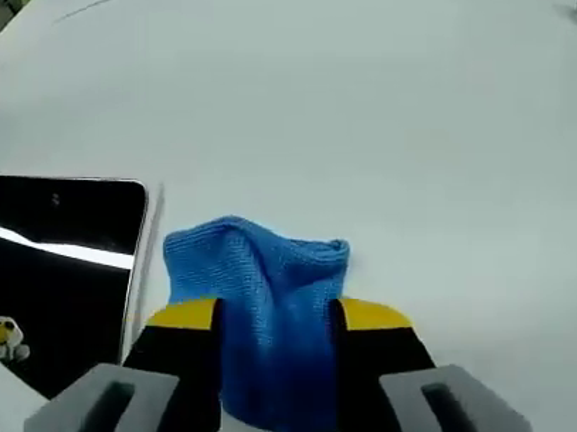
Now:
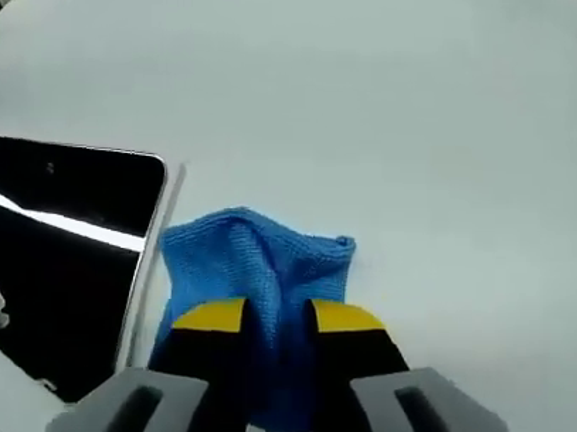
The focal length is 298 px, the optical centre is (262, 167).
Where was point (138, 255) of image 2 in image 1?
[129, 272]
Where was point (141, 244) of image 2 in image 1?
[131, 262]
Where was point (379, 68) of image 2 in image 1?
[349, 69]
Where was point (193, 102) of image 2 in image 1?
[170, 124]
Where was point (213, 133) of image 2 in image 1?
[190, 153]
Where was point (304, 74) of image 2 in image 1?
[274, 85]
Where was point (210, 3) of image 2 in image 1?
[183, 23]
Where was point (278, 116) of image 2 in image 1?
[250, 130]
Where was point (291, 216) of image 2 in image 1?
[266, 226]
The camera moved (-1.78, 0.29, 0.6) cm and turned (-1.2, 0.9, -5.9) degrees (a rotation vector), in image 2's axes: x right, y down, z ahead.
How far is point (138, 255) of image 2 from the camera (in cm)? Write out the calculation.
In image 1: (129, 272)
Lens distortion: too large to triangulate
Estimated depth: about 13.8 cm
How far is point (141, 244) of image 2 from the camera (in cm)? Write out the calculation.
In image 1: (131, 262)
Lens distortion: too large to triangulate
Estimated depth: about 14.1 cm
